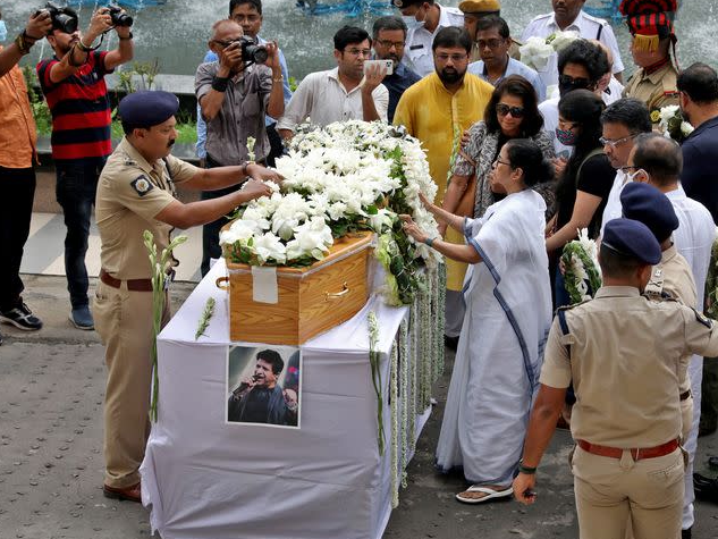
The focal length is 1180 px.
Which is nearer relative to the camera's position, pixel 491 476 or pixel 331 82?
pixel 491 476

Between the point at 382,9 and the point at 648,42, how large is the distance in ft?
27.4

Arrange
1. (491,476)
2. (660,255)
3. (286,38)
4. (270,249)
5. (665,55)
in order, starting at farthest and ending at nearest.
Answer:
(286,38), (665,55), (491,476), (270,249), (660,255)

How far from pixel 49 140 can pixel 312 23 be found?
6.55 m

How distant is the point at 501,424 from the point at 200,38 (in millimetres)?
10763

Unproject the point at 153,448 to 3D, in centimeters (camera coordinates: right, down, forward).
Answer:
(-84, 73, 484)

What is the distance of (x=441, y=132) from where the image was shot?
6832mm

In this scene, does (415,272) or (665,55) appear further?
(665,55)

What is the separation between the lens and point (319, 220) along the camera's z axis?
180 inches

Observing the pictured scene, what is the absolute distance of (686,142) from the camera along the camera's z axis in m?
5.52

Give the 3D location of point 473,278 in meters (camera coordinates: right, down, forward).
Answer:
(0.52, 0.04, 5.30)

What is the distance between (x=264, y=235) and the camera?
4.46m

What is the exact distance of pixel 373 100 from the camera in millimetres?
7186

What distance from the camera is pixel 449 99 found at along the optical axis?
6818mm

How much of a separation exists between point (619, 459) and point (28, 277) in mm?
5318

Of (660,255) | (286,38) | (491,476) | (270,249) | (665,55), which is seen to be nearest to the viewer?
(660,255)

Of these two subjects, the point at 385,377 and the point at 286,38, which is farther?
the point at 286,38

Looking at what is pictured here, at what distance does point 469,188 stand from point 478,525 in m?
2.01

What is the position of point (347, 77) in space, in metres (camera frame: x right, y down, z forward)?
(-0.07, -1.18, 7.30)

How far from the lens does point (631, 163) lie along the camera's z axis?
4662mm

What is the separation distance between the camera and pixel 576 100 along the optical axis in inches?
223

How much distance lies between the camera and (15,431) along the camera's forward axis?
5923mm

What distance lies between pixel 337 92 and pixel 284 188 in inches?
96.7
